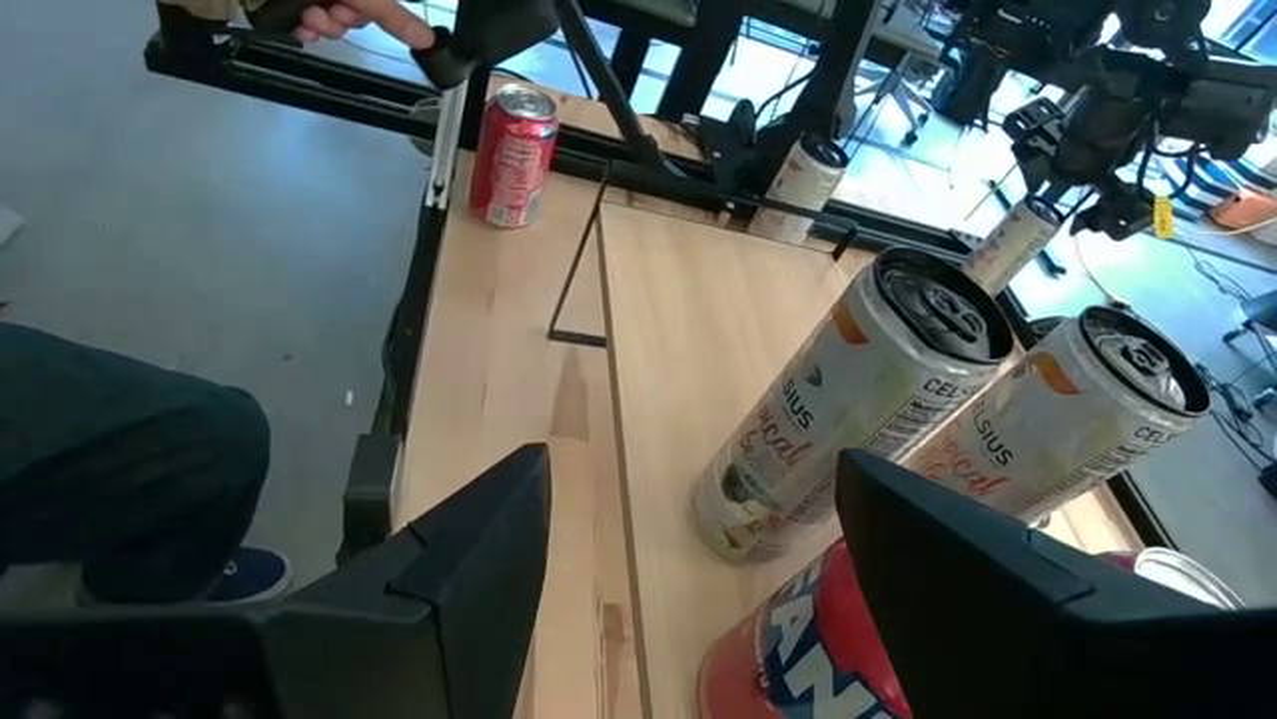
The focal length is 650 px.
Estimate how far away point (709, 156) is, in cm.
82.8
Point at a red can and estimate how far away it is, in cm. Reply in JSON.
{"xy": [521, 116], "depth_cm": 54.9}
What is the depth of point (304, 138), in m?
1.925
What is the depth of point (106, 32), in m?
1.940
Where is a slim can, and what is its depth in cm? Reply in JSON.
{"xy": [902, 352], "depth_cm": 20.5}
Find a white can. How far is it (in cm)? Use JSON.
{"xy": [1030, 222], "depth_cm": 73.7}
